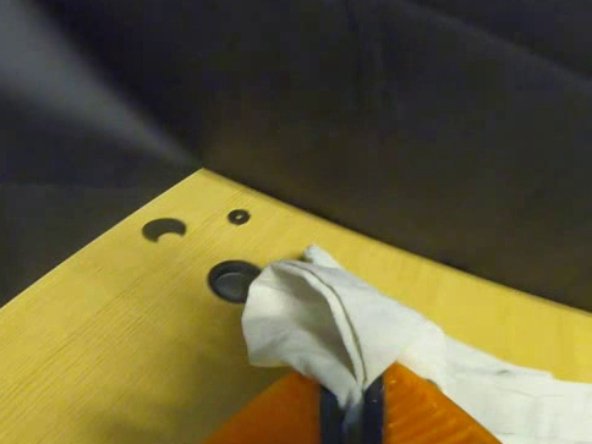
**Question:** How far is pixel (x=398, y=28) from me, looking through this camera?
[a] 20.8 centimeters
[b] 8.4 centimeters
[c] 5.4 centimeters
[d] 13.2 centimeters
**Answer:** a

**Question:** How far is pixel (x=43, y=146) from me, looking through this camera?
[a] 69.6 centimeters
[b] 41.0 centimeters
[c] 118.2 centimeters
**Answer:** b

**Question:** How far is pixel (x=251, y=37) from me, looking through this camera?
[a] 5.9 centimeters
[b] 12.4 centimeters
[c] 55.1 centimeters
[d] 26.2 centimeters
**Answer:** d

